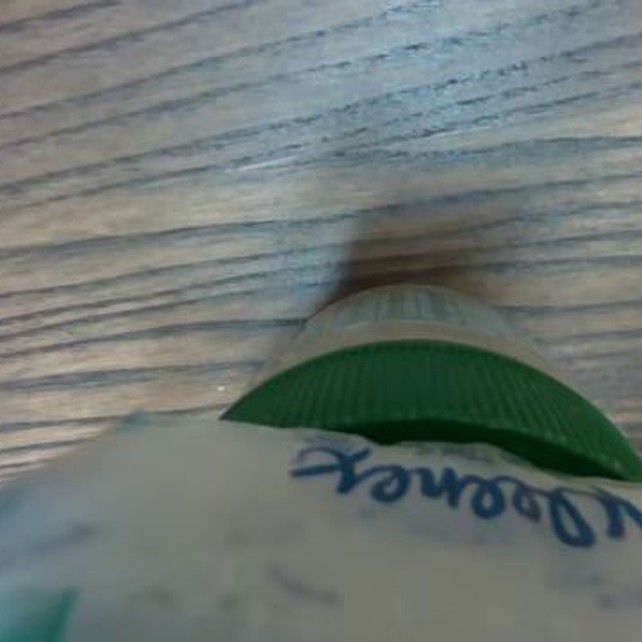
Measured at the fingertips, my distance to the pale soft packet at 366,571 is 5 cm.
